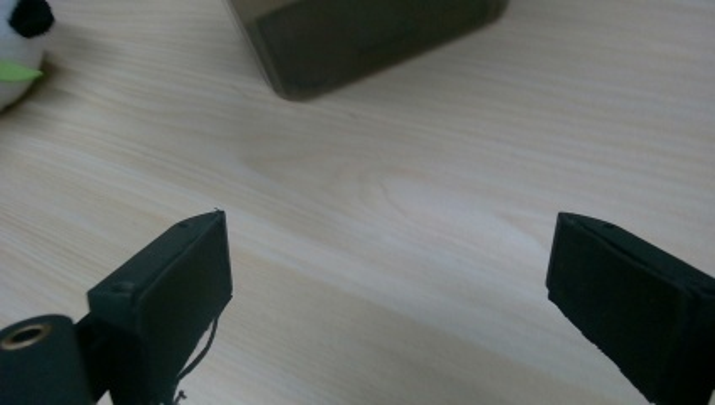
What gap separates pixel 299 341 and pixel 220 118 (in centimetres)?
16.4

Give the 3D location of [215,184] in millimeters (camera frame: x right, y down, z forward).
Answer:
(-87, -11, 225)

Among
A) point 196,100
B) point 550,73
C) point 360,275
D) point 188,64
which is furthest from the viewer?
point 188,64

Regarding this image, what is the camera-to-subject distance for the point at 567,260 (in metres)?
0.081

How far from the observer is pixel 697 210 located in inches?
7.20

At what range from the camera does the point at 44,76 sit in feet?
1.001

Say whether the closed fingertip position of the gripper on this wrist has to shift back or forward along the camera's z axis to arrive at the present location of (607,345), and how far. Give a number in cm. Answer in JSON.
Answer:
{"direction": "back", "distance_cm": 4.1}

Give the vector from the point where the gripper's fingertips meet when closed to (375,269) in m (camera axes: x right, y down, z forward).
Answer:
(0.000, 0.027, 0.073)

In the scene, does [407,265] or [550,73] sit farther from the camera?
[550,73]

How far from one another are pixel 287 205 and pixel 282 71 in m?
0.088

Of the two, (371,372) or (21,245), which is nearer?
(371,372)

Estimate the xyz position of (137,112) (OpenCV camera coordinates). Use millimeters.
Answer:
(-162, -66, 269)

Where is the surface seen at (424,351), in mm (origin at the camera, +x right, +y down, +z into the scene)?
(30, 67, 163)

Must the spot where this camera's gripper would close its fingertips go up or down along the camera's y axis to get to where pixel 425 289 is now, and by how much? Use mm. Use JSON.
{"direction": "down", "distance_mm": 36}

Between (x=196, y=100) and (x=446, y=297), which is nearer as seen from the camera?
(x=446, y=297)

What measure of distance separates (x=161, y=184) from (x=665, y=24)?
35.8cm

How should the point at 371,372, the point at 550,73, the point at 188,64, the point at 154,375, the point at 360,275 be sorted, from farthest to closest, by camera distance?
1. the point at 188,64
2. the point at 550,73
3. the point at 360,275
4. the point at 371,372
5. the point at 154,375

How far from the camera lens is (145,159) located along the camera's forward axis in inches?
9.55

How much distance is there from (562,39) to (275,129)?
8.26 inches

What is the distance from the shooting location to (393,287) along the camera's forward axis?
18.0 centimetres

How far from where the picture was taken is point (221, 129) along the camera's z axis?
250 mm

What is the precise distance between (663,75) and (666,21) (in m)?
0.060

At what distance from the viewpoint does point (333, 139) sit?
0.765 feet

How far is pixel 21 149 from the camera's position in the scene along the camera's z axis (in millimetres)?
261

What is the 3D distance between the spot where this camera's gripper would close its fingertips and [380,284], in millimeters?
77

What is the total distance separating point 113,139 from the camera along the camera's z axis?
0.841 ft

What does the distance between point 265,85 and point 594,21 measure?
0.245 meters
